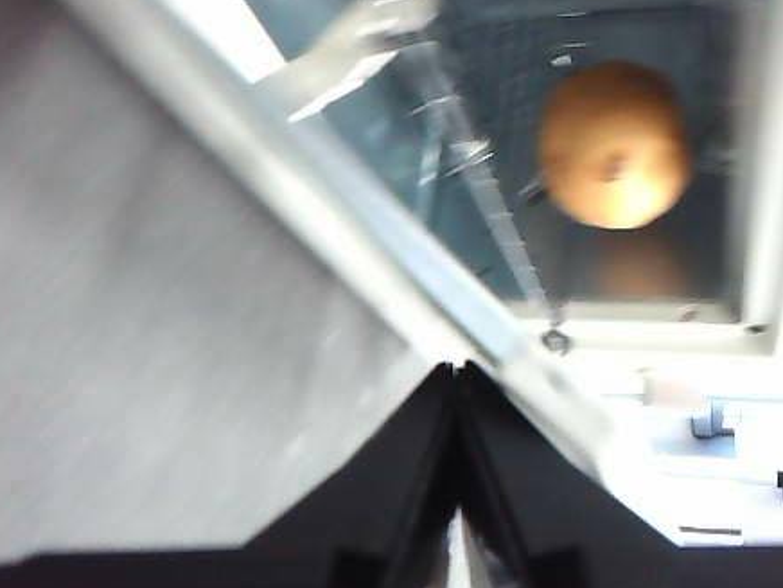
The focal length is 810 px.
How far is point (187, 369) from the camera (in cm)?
28.7
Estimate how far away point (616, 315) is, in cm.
37.9
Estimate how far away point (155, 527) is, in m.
0.268
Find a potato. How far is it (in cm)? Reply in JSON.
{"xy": [616, 144], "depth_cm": 30.2}
